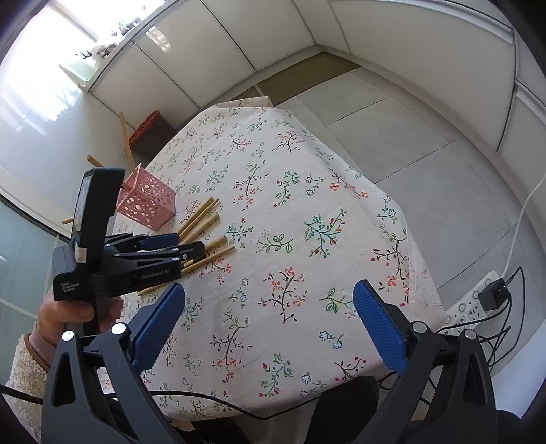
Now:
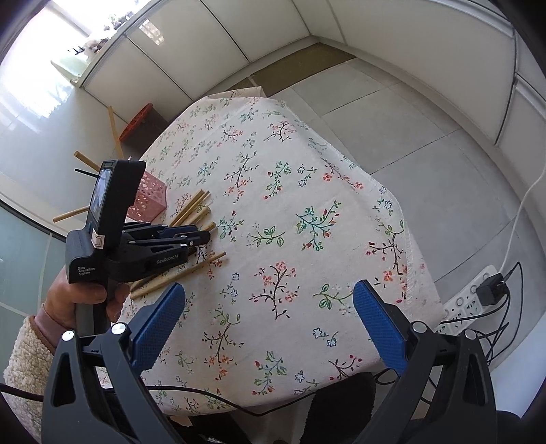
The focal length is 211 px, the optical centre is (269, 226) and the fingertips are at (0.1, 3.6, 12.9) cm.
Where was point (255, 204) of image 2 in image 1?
[264, 212]
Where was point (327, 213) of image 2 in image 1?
[334, 221]
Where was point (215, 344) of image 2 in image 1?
[223, 347]
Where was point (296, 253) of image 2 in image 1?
[304, 259]
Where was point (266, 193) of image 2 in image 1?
[275, 202]
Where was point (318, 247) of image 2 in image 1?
[325, 254]
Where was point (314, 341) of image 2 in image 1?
[321, 343]
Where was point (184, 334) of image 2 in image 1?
[192, 337]
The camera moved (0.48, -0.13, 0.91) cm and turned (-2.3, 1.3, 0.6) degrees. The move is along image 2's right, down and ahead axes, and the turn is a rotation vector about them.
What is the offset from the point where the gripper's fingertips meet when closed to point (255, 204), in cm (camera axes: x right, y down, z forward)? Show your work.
Match in image 1: (264, 212)
Lens distortion: small
Corrected for the turn = (264, 212) rotated by (2.3, -1.3, -0.6) degrees = (259, 204)
Disparity in x = 259 - 255 = 4 px, too small to triangulate
Depth by eye: about 25.1 cm
Right of the camera = (x - centre x) * depth / focal length = (255 - 269) * 25.1 / 211 = -1.7 cm
Down from the camera = (y - centre y) * depth / focal length = (204 - 226) * 25.1 / 211 = -2.6 cm
Offset = (right, down, depth) - fingertips = (-1.7, -2.6, 25.1) - (0.1, 3.6, 12.9) = (-1.8, -6.2, 12.2) cm
Between the fingers? no
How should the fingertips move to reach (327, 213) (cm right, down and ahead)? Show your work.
Match in image 1: (334, 221)
Lens distortion: small
Corrected for the turn = (334, 221) rotated by (2.3, -1.3, -0.6) degrees = (329, 212)
Disparity in x = 329 - 327 = 2 px, too small to triangulate
Depth by eye: about 20.2 cm
Right of the camera: about 5.7 cm
Down from the camera: about -1.2 cm
Offset = (right, down, depth) - fingertips = (5.7, -1.2, 20.2) - (0.1, 3.6, 12.9) = (5.6, -4.8, 7.3) cm
Between the fingers? no
